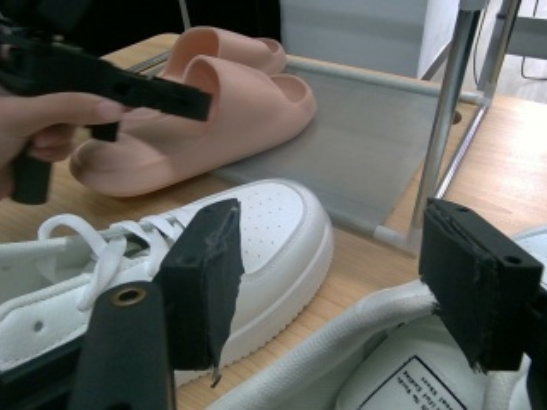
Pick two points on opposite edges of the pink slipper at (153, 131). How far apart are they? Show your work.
Physical span ≈ 23.2 cm
Opposite edges: (70, 163), (297, 78)
Span in the image = √((297 − 70)² + (163 − 78)²) = 242 px
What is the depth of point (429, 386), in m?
0.144
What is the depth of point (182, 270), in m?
0.071
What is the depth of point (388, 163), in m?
0.353
